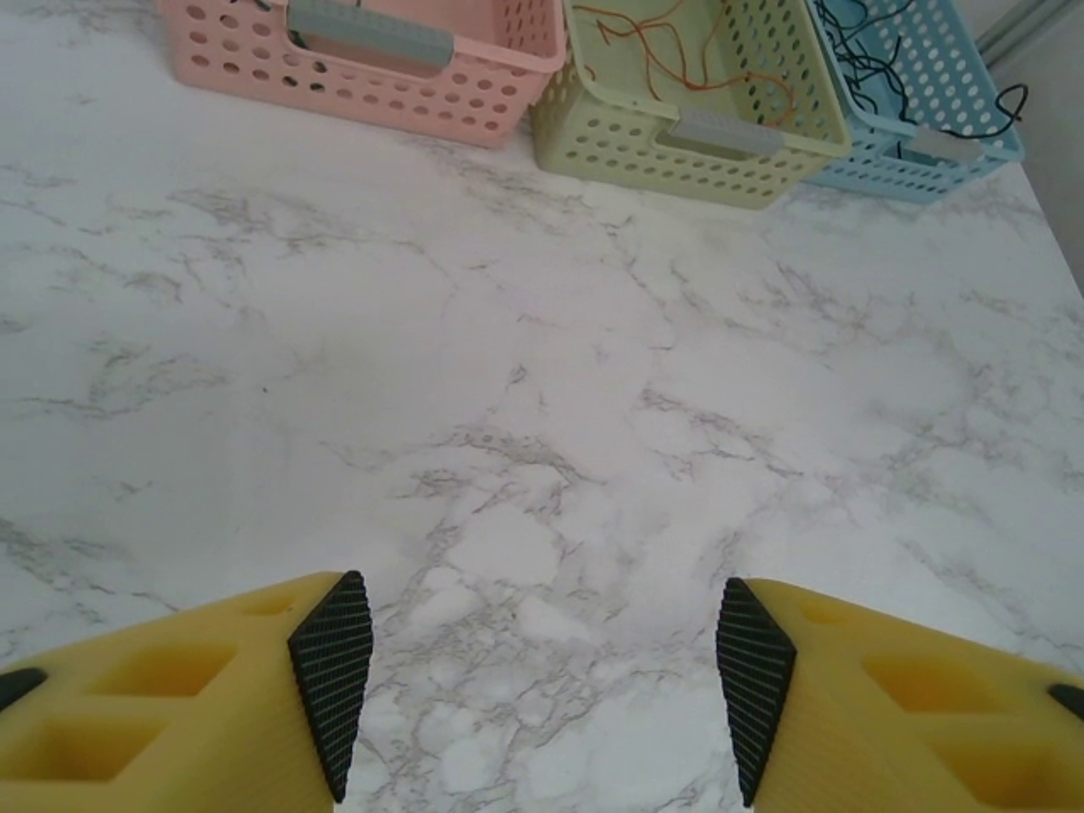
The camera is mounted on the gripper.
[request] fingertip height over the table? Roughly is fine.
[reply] 230 millimetres
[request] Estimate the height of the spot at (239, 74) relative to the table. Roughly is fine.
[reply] 21 millimetres
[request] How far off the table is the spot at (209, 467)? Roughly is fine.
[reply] 0 millimetres
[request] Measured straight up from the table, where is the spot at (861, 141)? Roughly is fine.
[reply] 63 millimetres
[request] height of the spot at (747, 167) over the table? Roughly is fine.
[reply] 48 millimetres
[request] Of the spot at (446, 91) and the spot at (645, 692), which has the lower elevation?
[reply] the spot at (645, 692)
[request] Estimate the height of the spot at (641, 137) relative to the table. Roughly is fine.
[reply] 53 millimetres
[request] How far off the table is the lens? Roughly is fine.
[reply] 322 millimetres
